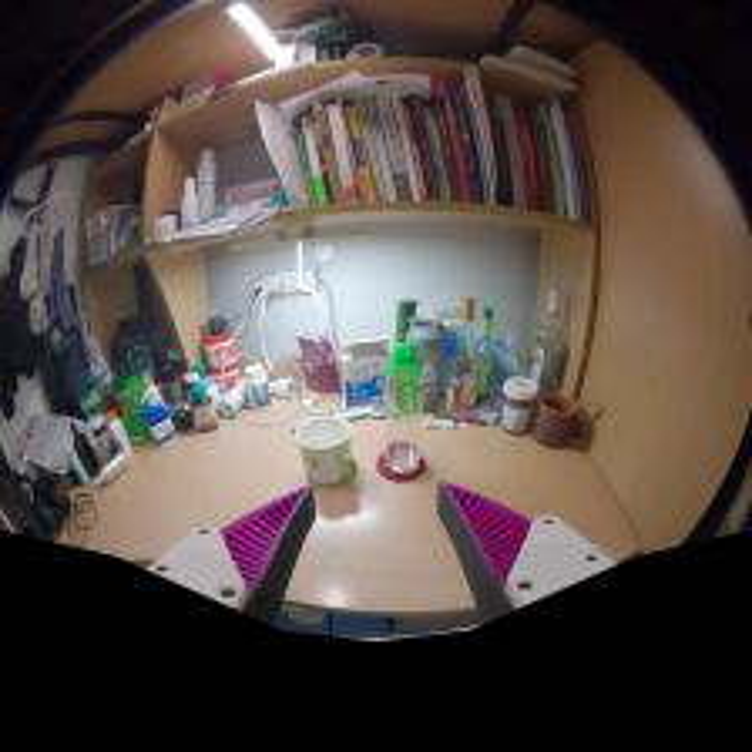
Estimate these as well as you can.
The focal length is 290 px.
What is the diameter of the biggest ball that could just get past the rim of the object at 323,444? 9cm.
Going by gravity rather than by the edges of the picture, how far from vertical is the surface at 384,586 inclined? 90°.
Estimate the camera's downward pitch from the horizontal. 24°.
